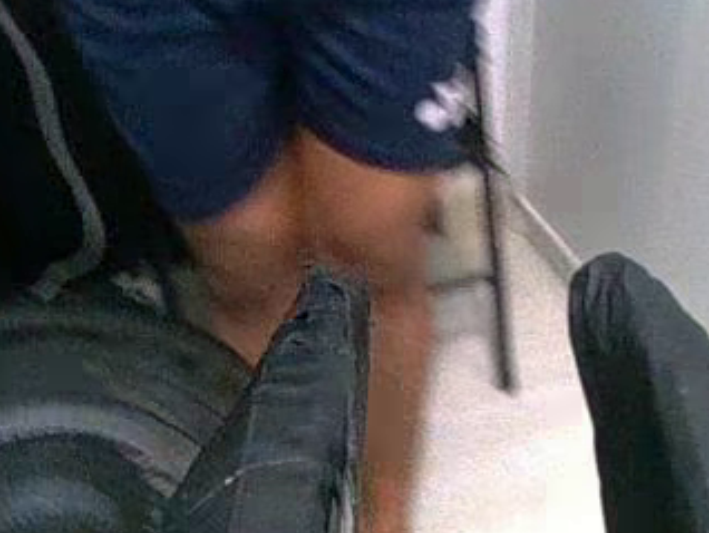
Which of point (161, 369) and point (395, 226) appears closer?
point (161, 369)

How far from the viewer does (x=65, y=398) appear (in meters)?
0.496

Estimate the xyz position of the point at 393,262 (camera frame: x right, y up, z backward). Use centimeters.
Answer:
(3.3, 0.3, -76.1)

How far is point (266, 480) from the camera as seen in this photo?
0.072 m

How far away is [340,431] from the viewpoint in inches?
3.12

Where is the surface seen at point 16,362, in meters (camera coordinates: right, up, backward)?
(-0.176, -0.050, -0.480)

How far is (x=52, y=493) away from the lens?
1.687 feet

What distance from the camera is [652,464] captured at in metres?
0.078

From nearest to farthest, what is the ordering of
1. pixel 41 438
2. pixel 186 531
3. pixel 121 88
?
pixel 186 531, pixel 41 438, pixel 121 88

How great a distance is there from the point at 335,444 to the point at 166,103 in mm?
593

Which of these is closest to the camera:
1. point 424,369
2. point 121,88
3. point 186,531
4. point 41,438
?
point 186,531

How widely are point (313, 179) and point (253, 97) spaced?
110 millimetres

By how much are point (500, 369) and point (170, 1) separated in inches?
31.55

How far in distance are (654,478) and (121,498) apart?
0.491 metres

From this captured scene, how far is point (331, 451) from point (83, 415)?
45.6 cm

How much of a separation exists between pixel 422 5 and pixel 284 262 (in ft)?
0.795

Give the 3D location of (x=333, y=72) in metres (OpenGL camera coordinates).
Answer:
(-0.016, 0.142, -0.662)

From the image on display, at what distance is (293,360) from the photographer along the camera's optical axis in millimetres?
86

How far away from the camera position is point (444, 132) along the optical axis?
0.693 meters

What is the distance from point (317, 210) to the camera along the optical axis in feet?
2.476

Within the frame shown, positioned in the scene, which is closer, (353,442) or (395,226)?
(353,442)

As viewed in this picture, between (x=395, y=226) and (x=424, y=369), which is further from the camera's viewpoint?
(x=424, y=369)

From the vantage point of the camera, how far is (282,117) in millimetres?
703
